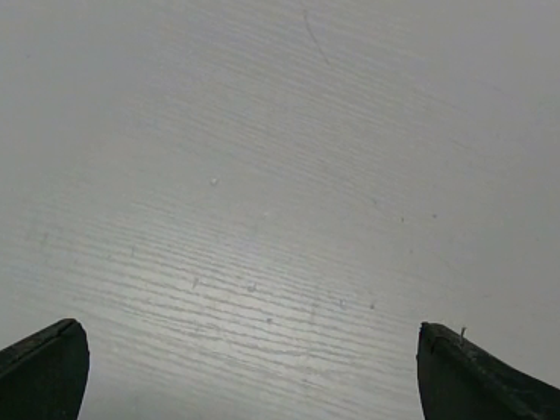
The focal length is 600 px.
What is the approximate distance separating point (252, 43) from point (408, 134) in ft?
0.348

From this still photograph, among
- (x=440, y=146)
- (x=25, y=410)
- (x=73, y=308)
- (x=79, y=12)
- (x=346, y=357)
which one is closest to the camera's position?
(x=25, y=410)

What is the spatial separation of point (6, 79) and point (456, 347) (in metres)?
0.289

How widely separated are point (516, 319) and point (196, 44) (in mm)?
243

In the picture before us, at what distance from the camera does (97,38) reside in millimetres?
339

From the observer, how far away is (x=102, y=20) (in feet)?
1.125

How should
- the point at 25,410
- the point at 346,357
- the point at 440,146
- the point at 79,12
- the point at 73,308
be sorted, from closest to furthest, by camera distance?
the point at 25,410 < the point at 73,308 < the point at 346,357 < the point at 79,12 < the point at 440,146

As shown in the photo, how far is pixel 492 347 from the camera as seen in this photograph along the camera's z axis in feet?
1.095

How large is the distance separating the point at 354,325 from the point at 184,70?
17.1cm

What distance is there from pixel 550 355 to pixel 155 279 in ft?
0.752

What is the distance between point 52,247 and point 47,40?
11.7 centimetres

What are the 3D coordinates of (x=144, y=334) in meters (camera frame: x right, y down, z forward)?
(-0.069, 0.064, 0.299)

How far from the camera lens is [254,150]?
33.9 cm

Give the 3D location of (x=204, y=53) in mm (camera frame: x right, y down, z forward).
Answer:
(-43, -88, 349)

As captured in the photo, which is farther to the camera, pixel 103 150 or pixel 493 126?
pixel 493 126

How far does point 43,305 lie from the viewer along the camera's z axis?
293 mm

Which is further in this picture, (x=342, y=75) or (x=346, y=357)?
(x=342, y=75)

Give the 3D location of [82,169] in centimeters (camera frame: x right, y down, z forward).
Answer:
(-10.4, -2.1, 31.7)

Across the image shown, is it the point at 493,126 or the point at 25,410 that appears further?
the point at 493,126

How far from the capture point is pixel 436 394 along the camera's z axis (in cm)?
12.9

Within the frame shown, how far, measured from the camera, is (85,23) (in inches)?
13.41

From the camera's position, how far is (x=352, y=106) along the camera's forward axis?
359 mm

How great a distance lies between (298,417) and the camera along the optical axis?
302mm
